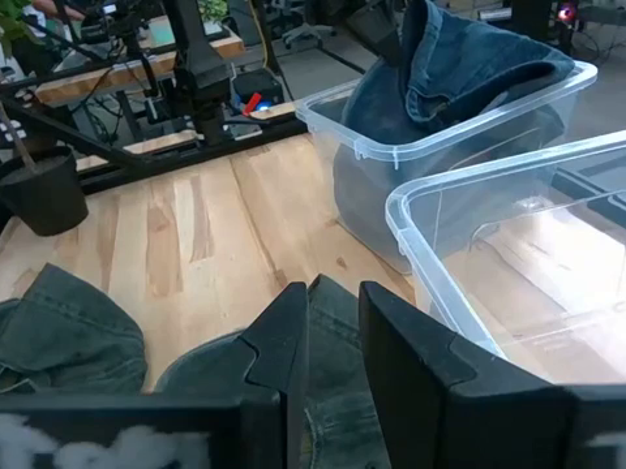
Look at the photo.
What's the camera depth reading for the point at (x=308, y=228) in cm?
52.2 cm
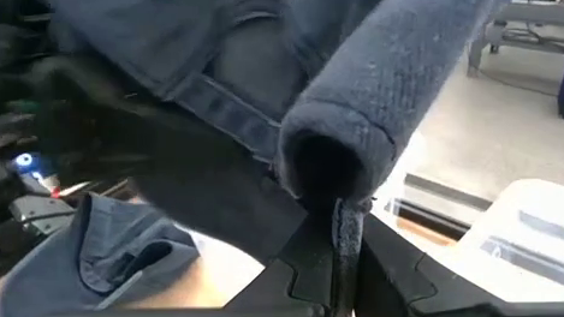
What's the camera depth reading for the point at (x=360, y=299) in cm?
8.7 cm
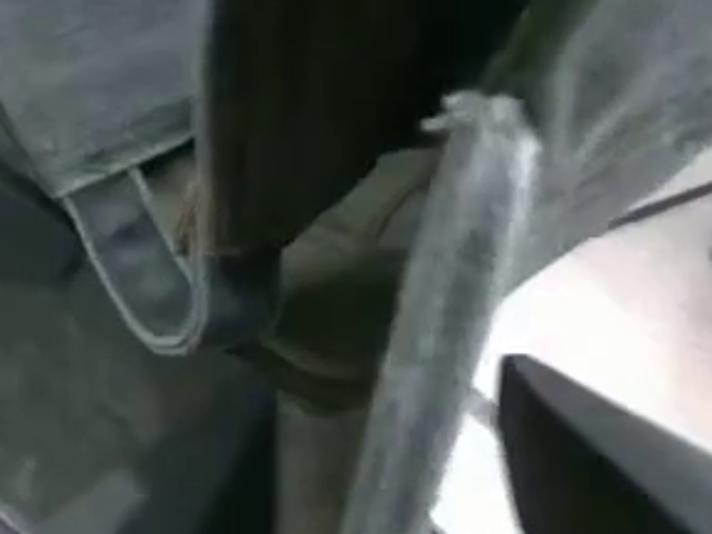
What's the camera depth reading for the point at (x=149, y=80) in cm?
14.3 cm
